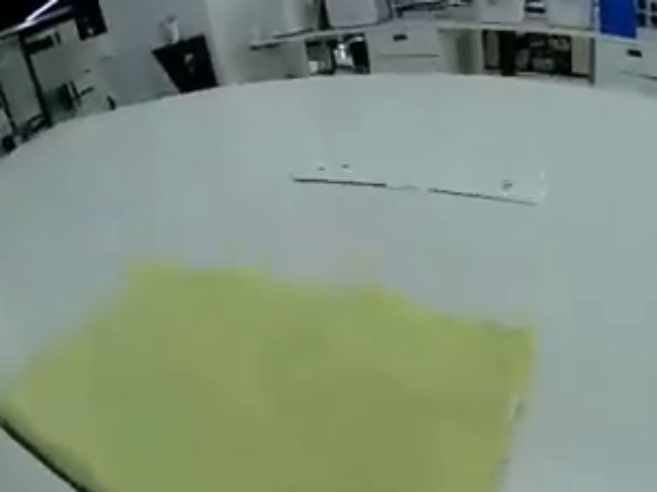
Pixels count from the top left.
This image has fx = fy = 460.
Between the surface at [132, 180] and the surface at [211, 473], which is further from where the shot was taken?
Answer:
The surface at [132, 180]
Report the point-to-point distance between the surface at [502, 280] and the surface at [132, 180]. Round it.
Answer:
61 centimeters
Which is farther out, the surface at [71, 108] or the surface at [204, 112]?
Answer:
The surface at [71, 108]
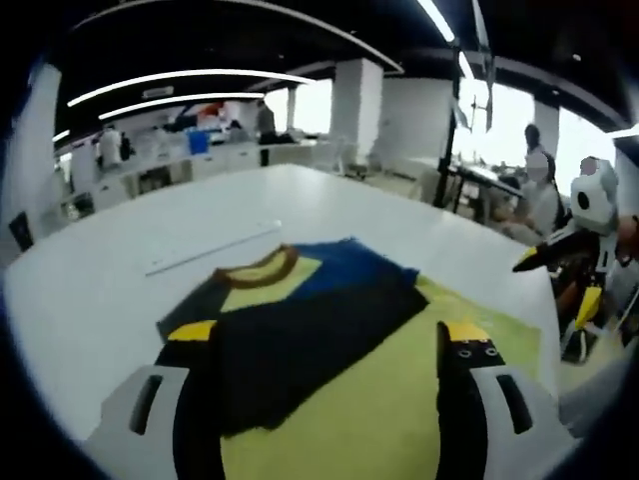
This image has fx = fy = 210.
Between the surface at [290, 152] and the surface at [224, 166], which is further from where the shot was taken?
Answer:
The surface at [290, 152]
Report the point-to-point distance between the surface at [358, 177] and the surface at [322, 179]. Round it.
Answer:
297 centimeters
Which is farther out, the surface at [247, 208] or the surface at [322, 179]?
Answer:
The surface at [322, 179]
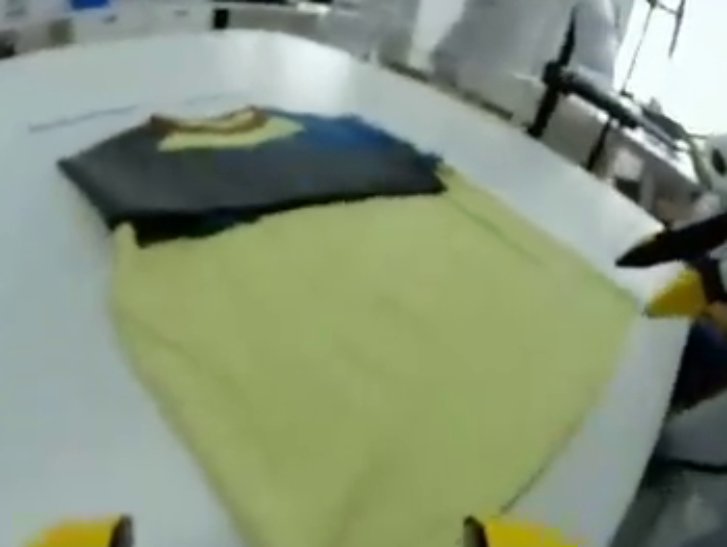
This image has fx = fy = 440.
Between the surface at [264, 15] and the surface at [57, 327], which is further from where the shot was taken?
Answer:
The surface at [264, 15]
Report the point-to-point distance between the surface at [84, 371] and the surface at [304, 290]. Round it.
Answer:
13 centimeters
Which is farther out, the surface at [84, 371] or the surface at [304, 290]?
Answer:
The surface at [304, 290]
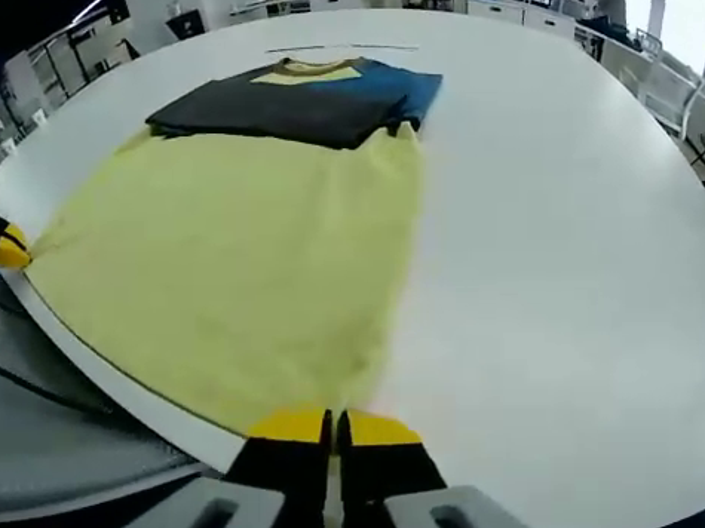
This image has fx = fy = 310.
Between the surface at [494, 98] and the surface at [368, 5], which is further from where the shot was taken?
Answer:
The surface at [368, 5]
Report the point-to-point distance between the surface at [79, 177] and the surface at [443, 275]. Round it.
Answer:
44 centimeters
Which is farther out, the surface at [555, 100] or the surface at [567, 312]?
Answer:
The surface at [555, 100]
